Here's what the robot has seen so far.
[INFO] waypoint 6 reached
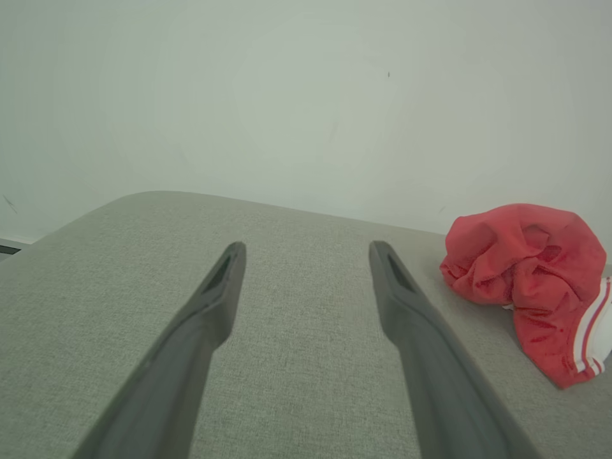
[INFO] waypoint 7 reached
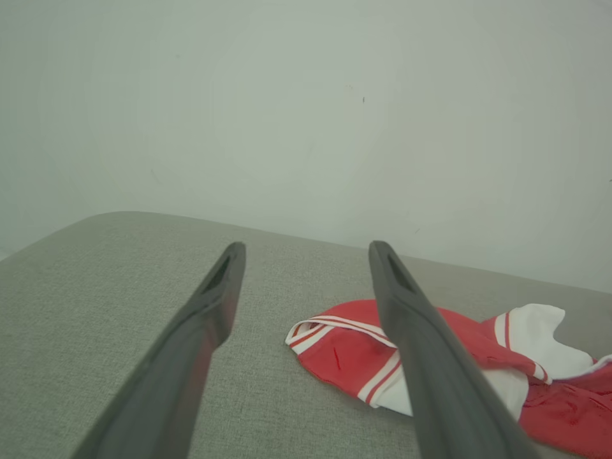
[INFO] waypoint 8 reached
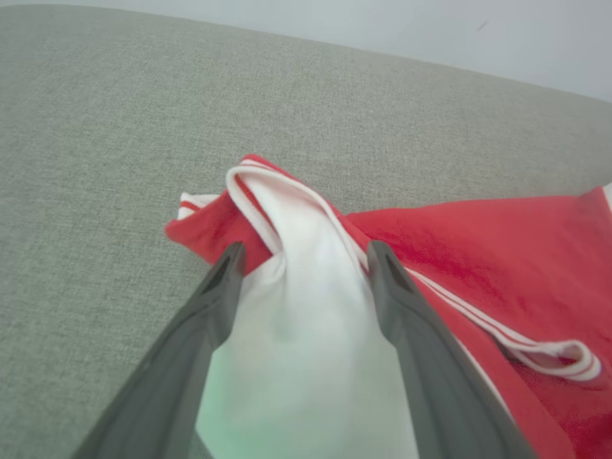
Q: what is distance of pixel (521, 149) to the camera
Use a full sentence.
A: Along the camera's viewing axis, pixel (521, 149) is 23.7 centimeters out.
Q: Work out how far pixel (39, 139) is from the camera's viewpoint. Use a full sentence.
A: The estimated depth of pixel (39, 139) from the camera is 17.3 centimeters.
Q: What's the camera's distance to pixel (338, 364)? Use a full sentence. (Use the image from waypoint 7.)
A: The distance between the lens and pixel (338, 364) is 25.5 centimeters.
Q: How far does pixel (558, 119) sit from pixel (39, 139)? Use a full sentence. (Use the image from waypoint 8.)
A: Taking depth into account, pixel (39, 139) and pixel (558, 119) are 40.8 centimeters apart.
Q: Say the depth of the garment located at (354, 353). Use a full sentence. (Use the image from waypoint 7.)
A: The depth of the garment located at (354, 353) is 25.8 centimeters.
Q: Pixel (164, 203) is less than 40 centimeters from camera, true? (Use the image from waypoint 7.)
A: no
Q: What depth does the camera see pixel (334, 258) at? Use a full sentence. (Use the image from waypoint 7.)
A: The camera is separated from pixel (334, 258) by 46.7 centimeters.
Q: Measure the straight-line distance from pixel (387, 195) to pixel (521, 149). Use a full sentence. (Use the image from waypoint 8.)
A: The actual distance between pixel (387, 195) and pixel (521, 149) is close to 13.7 centimeters.
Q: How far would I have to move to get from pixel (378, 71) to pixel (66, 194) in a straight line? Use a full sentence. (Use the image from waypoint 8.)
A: The 3D distance between pixel (378, 71) and pixel (66, 194) comes to 25.6 centimeters.
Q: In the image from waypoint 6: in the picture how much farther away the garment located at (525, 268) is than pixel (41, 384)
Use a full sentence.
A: Relative to the camera, the garment located at (525, 268) is deeper than pixel (41, 384) by 7.1 centimeters.
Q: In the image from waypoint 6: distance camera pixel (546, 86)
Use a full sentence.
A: Looking through the camera, pixel (546, 86) is about 59.2 centimeters away.
